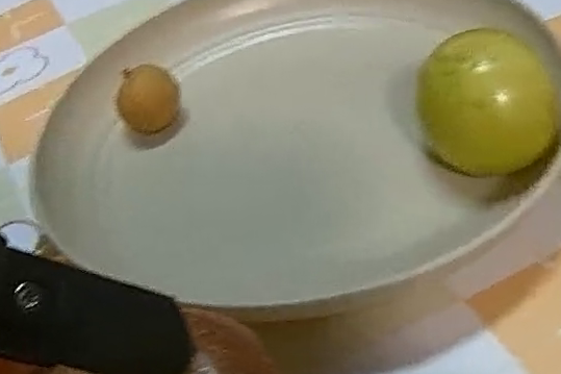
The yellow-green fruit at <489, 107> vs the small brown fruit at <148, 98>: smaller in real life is the small brown fruit.
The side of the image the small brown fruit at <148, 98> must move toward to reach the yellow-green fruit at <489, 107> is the right.
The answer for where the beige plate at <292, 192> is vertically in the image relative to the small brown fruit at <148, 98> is down.
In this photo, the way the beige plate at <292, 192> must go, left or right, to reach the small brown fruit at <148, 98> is left.
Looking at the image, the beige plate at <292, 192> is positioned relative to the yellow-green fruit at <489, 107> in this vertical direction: down.
